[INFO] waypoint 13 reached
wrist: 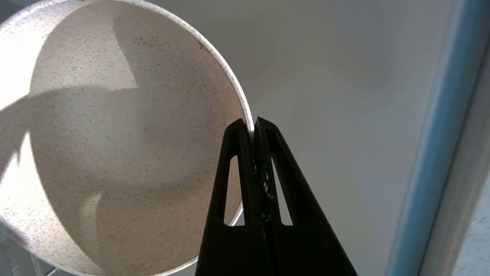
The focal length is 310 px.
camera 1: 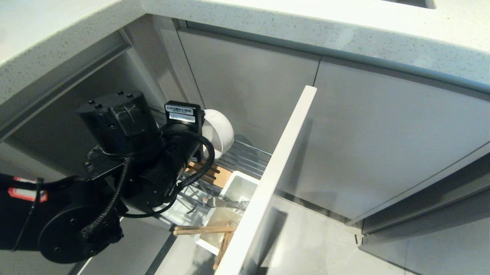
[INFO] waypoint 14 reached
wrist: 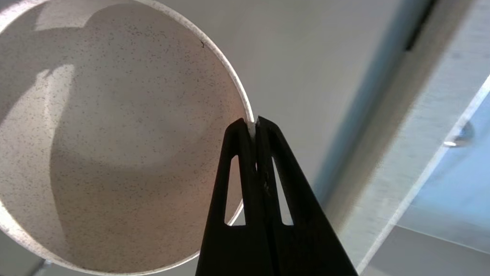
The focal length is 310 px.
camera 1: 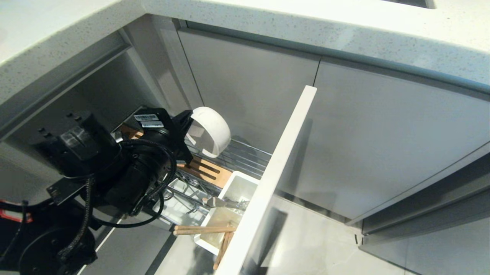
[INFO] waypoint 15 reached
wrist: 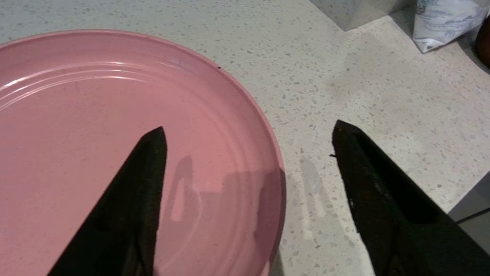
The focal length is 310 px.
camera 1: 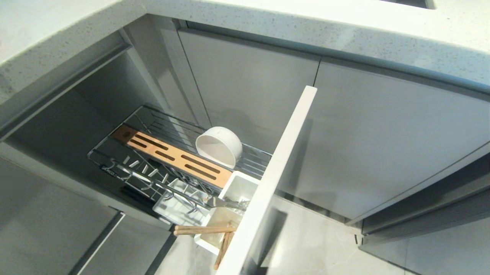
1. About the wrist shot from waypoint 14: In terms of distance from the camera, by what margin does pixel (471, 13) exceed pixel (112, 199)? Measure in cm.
Approximately 2.9 centimetres.
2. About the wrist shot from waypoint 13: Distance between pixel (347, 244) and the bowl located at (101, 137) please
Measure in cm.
It's about 21.6 centimetres.
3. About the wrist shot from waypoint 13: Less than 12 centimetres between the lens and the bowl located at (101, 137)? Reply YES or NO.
NO
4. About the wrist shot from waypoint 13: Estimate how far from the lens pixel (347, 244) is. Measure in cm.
About 26.9 centimetres from the camera.
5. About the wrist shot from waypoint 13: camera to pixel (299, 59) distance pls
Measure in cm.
Looks like 22.9 centimetres.
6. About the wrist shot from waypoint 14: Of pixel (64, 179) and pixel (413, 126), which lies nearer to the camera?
I'd say pixel (64, 179).
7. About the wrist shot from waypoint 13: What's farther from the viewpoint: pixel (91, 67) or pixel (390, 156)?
Pixel (390, 156) is deeper.
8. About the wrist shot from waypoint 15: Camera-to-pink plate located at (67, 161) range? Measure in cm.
It's 17.4 centimetres away.
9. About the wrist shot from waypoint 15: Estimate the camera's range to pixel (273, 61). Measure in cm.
Depth: 26.3 centimetres.
